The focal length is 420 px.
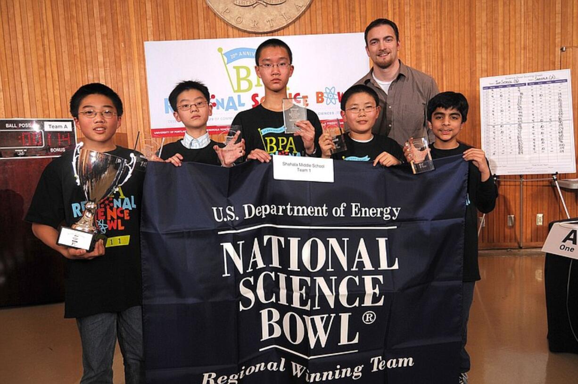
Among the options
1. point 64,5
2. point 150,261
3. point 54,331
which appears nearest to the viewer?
point 150,261

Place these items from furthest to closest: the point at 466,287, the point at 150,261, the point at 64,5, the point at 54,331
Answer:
the point at 64,5 → the point at 54,331 → the point at 466,287 → the point at 150,261

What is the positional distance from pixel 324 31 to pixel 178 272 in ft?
12.5

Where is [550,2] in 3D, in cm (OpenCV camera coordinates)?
(303, -220, 483)

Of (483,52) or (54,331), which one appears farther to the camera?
(483,52)

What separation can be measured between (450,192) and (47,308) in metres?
3.68

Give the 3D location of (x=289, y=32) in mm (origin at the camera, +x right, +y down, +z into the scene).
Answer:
(3, -1789, 4691)

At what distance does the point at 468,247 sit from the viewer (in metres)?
2.02

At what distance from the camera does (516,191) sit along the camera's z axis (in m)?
5.00

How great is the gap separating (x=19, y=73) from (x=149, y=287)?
3952 mm

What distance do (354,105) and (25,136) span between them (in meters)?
3.14

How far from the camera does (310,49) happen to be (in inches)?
182

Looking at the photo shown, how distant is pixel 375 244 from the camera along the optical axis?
1.75m

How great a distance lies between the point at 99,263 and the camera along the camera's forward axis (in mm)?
1644

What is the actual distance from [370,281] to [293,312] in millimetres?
345

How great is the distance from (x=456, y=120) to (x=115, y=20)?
3948 millimetres

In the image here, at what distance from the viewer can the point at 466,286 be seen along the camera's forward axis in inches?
79.9

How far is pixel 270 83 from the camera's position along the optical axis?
7.30 ft

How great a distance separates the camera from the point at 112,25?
4543mm

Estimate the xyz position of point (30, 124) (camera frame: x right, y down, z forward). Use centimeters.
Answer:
(-230, -60, 371)

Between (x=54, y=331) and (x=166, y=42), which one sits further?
(x=166, y=42)

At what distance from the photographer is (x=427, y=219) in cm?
180
